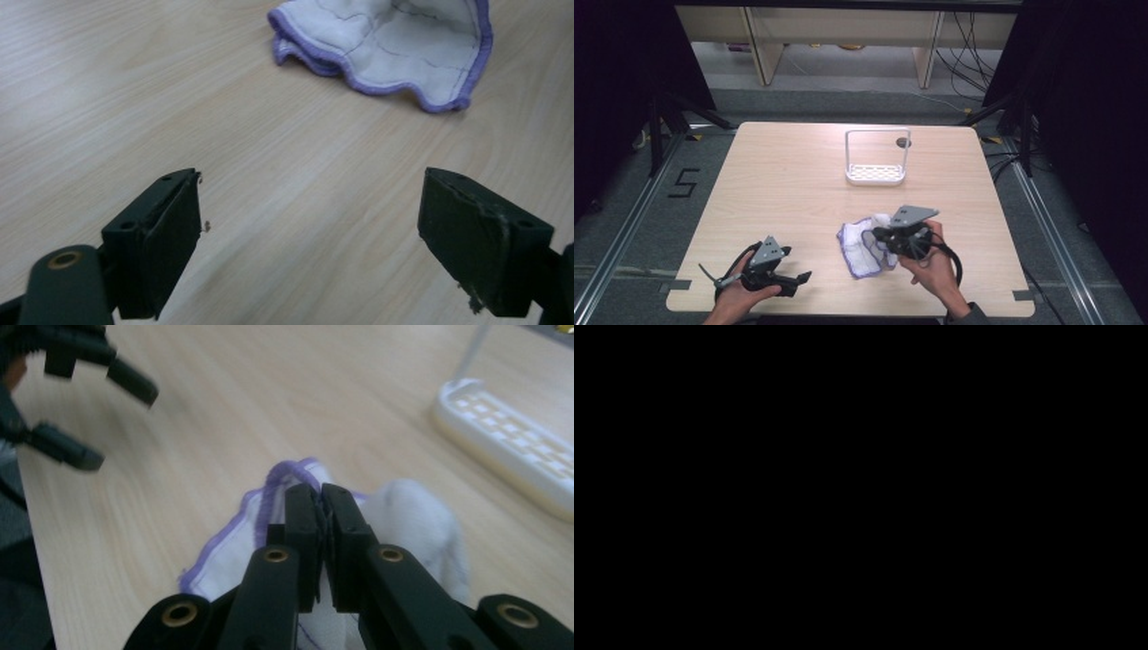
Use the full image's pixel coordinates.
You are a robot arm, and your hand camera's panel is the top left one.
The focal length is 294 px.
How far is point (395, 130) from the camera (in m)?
0.167
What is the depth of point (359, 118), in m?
0.169
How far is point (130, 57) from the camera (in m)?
0.182
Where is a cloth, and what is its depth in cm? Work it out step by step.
Position in the image: (391, 46)
Opposite edges: (274, 56), (487, 56)
Span in the image = 487 - 274 = 213 px
Real span: about 14.5 cm
Distance = focal length * real span / span in the image = 294 * 14.5 / 213 = 20.0 cm
